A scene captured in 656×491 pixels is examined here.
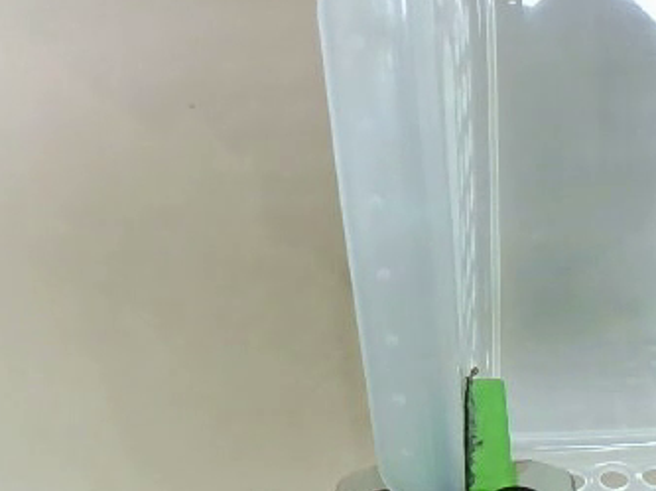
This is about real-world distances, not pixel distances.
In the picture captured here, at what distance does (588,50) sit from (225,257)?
0.361 feet

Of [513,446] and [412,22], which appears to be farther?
[513,446]

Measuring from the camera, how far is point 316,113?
173 mm

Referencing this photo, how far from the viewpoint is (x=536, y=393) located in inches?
7.55

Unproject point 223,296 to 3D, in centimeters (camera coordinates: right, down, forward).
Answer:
(-3.0, 1.5, 20.4)

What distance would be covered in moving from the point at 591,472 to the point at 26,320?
0.612 ft

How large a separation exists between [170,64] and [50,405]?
139 millimetres

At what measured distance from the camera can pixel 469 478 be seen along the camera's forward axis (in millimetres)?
107

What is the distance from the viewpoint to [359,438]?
21.7 centimetres

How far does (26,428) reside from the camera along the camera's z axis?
0.255 metres

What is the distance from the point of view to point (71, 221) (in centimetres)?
20.6

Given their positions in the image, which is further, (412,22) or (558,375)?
(558,375)

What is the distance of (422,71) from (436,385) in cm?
4.1

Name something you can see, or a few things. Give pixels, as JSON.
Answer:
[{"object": "white mesh basket", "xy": [408, 125]}]

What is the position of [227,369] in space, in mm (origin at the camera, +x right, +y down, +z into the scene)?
(-31, 38, 216)

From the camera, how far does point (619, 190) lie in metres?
0.160

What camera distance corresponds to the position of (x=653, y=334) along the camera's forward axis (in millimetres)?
176

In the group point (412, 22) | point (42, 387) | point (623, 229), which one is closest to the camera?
point (412, 22)
